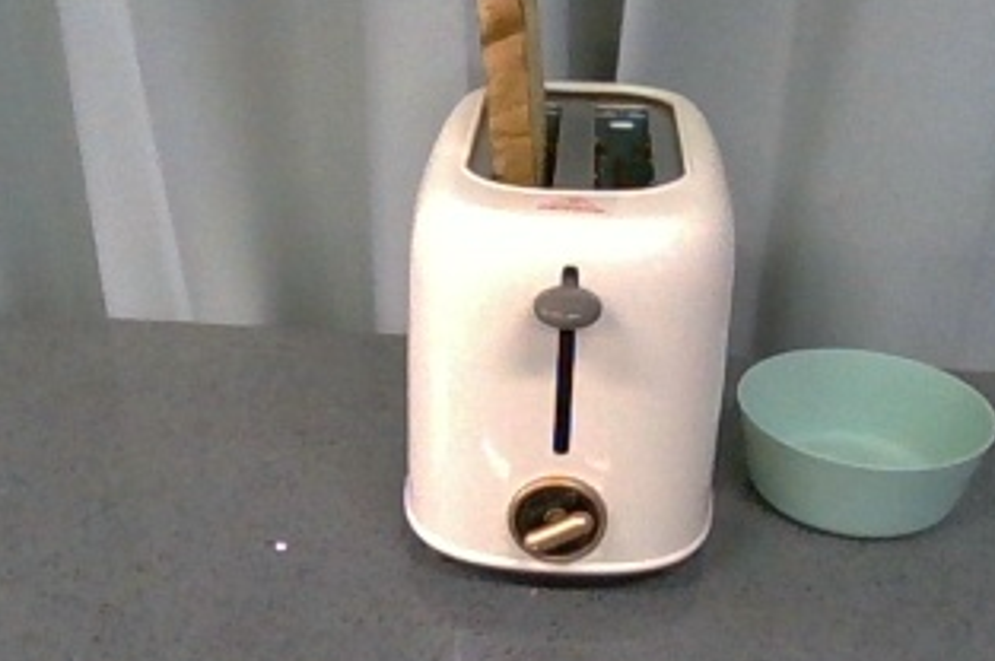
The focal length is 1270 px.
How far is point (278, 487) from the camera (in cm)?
61.7
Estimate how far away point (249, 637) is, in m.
0.516
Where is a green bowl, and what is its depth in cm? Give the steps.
Position in the image: (913, 433)
Edge pixels: (745, 443), (993, 443)
Span in the image = 993 − 745 = 248 px
Real span ≈ 11.4 cm
Distance from the camera = focal length × real span / span in the image = 1270 × 11.4 / 248 = 58.4 cm
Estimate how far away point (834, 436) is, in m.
0.654
